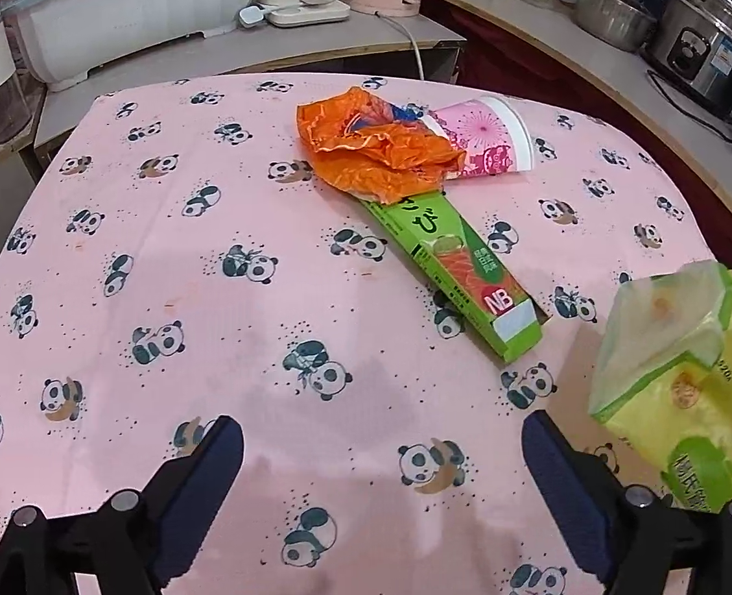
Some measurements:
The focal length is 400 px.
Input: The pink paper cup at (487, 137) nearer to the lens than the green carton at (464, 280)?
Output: no
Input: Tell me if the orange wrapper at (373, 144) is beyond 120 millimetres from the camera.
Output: yes
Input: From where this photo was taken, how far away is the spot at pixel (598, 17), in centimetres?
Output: 57.0 centimetres
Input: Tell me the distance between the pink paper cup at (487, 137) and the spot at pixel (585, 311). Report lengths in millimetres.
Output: 152 millimetres
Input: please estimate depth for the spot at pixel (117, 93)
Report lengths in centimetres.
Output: 36.1 centimetres
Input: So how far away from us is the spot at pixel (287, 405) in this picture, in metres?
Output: 0.199 metres
